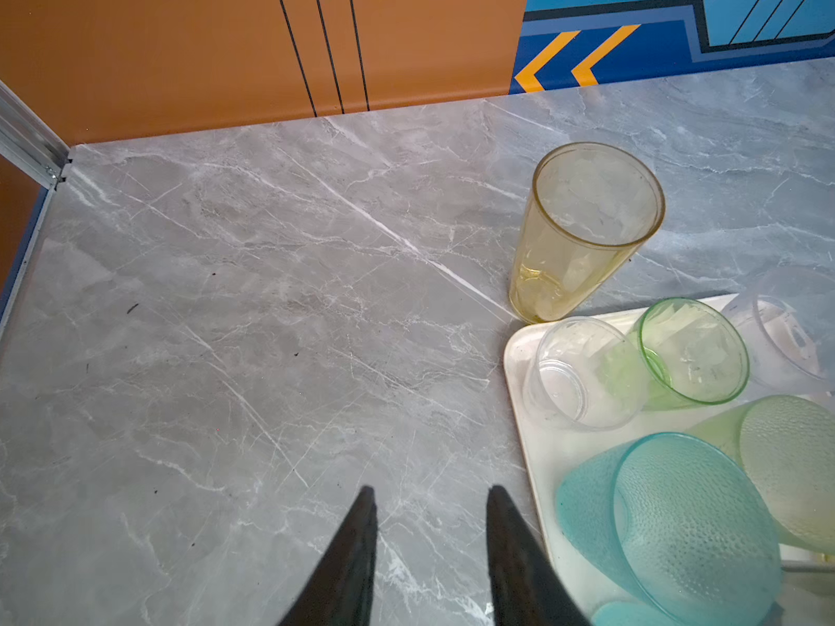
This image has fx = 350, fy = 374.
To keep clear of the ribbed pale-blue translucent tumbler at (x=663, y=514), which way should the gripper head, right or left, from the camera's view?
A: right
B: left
B: left

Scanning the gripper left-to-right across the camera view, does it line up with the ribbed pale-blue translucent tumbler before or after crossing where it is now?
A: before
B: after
B: after

